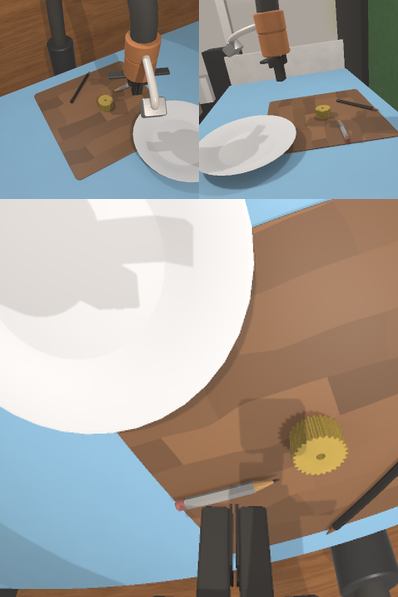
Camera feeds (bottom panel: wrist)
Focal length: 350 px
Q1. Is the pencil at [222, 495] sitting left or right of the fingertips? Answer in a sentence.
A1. The pencil at [222, 495] lies to the gripper's left.

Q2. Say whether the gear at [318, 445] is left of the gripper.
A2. no

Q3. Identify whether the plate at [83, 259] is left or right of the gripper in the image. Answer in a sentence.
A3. To reach the plate at [83, 259], the hand has to go left.

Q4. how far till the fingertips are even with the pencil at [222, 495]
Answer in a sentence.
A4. Moving straight along its axis, the tool tip reaches the level of the pencil at [222, 495] after 12 cm.

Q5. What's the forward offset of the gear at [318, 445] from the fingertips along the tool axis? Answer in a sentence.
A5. Along the gripper's pointing direction, the gear at [318, 445] lies ahead of the fingertips by 10 cm.

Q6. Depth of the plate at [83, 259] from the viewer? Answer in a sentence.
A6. The camera sees the plate at [83, 259] at a depth of 18 cm.

